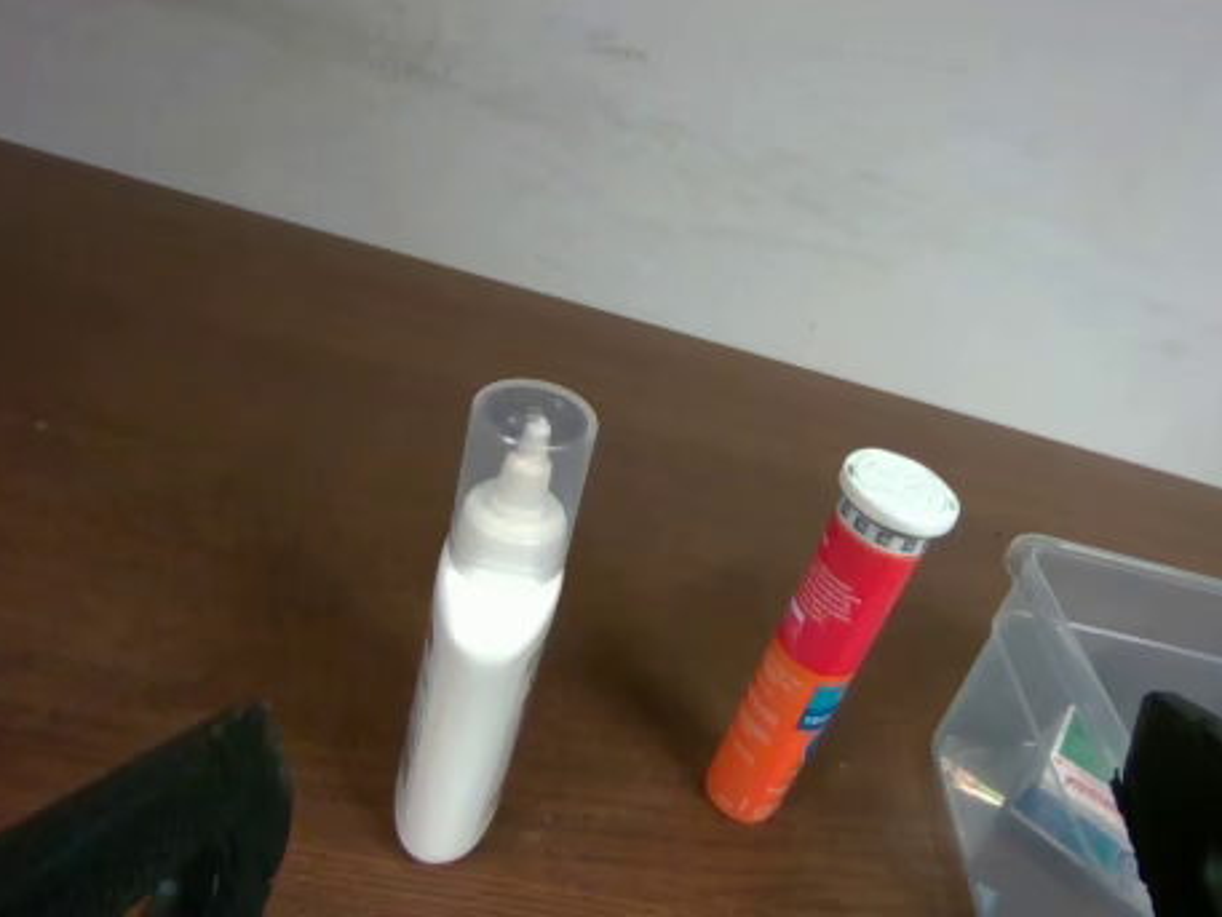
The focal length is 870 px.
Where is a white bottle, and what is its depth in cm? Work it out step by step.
Position in the image: (536, 423)
Opposite edges: (434, 611), (544, 634)
Size in the image = √((544 - 434)² + (634 - 611)²) = 112 px
Real size ≈ 2.6 cm
Depth = focal length × real size / size in the image = 870 × 2.6 / 112 = 20.2 cm
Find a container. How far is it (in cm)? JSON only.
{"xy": [1119, 626], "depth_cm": 32.7}
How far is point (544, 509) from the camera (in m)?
0.20
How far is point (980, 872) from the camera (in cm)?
30.3
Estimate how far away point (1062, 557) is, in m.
0.31
